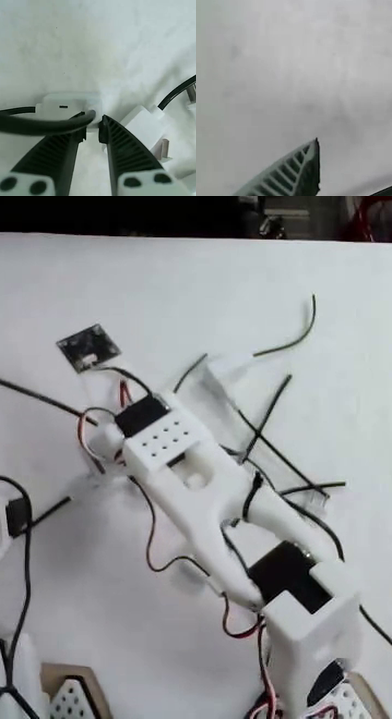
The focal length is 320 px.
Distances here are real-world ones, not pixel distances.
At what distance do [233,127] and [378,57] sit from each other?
8.9 cm

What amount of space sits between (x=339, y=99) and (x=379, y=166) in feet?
0.134

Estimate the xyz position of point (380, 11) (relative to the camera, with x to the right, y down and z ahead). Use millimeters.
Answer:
(48, -48, 174)

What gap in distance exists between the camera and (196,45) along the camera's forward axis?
20.0 cm

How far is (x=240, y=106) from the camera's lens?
7.37 inches

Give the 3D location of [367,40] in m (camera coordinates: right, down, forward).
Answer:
(0.040, -0.031, 0.174)

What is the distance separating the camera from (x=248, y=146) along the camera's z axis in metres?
0.183

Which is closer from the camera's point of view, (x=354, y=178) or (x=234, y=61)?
(x=354, y=178)

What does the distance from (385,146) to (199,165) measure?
103 millimetres

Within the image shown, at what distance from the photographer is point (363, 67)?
0.172 metres

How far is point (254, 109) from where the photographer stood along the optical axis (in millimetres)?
185

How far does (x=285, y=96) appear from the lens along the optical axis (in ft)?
0.595

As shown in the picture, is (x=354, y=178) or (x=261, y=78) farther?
(x=261, y=78)

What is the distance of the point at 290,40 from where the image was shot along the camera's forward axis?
0.185m

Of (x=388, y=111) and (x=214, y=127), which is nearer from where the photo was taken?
(x=388, y=111)

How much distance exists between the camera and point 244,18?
0.195 metres

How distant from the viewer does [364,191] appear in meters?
0.163

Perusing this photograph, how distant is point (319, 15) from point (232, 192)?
108 millimetres

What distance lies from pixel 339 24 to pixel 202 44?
0.268 feet

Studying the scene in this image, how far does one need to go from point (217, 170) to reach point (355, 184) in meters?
0.075

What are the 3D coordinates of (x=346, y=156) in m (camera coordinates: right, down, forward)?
(0.027, 0.031, 0.168)
